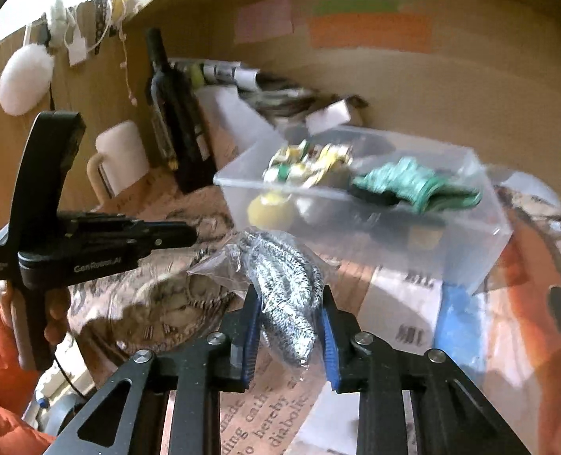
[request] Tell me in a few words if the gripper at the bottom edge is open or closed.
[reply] Partly open, around an object
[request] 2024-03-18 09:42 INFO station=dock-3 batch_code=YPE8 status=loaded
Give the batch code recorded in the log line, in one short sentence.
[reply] The batch code is YPE8.
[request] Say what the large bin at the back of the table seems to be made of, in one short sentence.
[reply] It seems to be made of translucent plastic.
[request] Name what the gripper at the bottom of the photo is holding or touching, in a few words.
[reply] A shiny silver bundle in clear wrapping
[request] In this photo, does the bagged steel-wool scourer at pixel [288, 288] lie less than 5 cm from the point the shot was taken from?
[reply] No.
